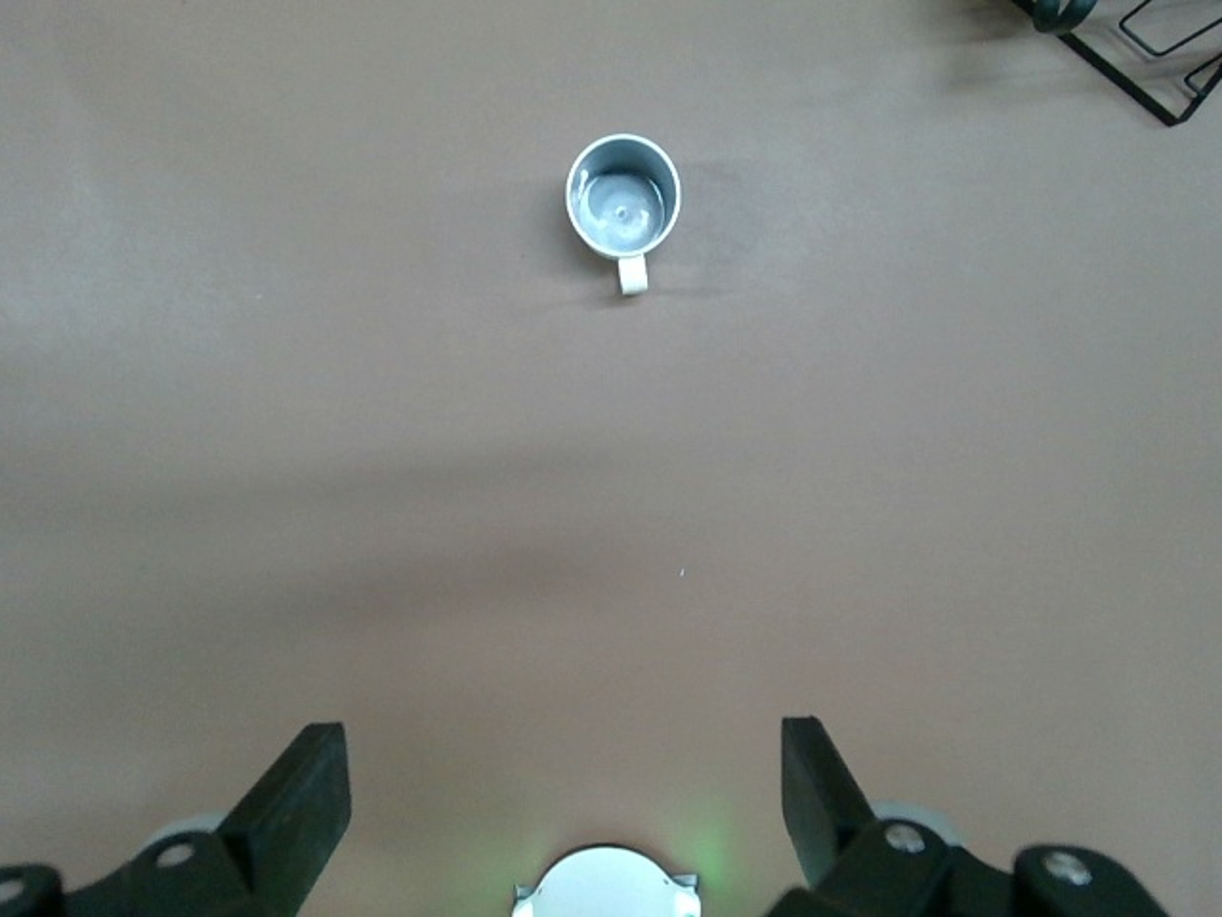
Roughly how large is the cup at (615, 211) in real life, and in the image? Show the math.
Real size ~ 9.4 cm
Edges: (598, 252), (647, 140)
Size in pixels = sqrt((647 - 598)**2 + (252 - 140)**2) = 122 px
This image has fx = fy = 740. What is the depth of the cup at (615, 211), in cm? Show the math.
Distance = focal length * real size / size in pixels = 740 * 9.4 / 122 = 57.0 cm
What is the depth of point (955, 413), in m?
0.653
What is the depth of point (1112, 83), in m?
0.596
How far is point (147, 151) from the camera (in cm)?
60.9
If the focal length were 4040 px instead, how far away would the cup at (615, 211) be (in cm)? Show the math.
Distance = focal length * real size / size in pixels = 4040 * 9.4 / 122 = 311.3 cm
